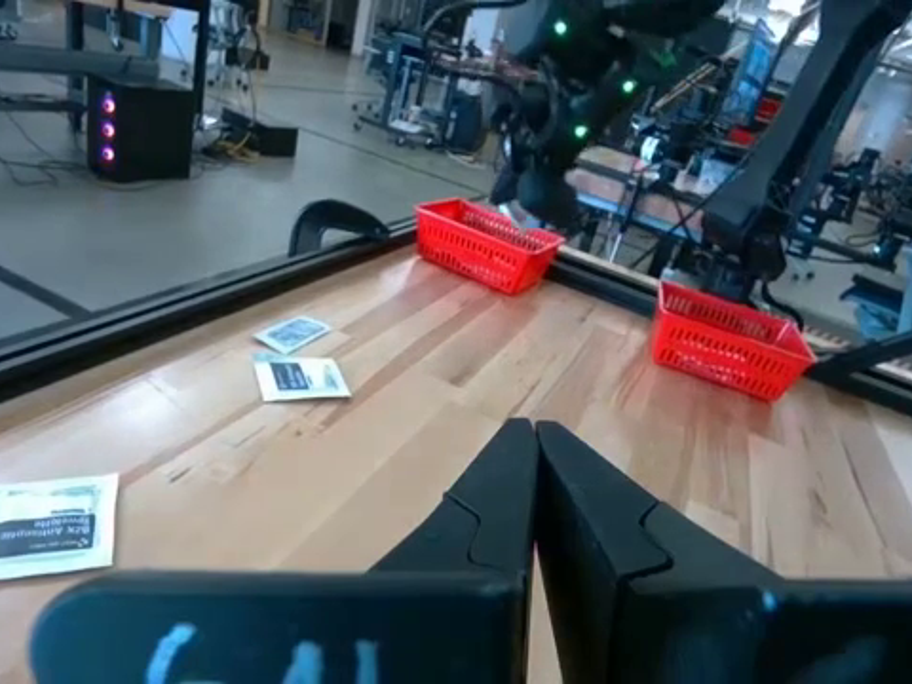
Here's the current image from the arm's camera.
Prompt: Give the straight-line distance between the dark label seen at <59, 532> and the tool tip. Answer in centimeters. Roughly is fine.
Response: 25 cm

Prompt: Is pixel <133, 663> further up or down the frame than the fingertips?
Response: down

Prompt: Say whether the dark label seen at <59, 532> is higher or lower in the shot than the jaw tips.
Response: lower

